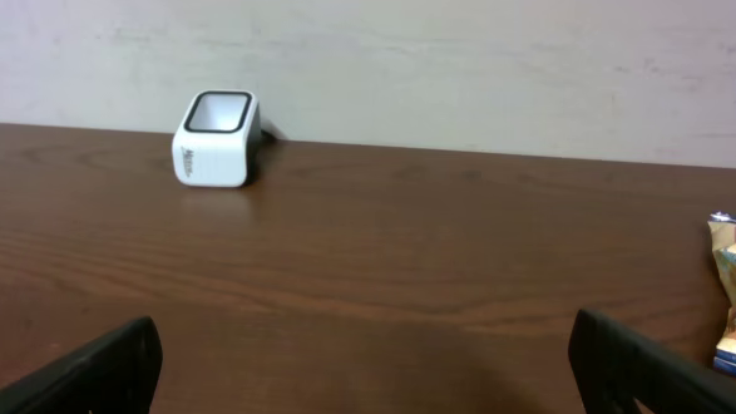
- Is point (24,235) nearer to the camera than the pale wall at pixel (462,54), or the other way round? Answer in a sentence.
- Point (24,235) is closer to the camera.
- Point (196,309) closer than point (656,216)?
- Yes.
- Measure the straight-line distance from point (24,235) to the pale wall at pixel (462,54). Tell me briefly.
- approx 544 mm
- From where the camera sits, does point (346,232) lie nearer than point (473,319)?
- No.
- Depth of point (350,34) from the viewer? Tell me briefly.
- Somewhere near 535 mm.
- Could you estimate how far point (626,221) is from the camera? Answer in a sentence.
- I'd estimate 463 mm.
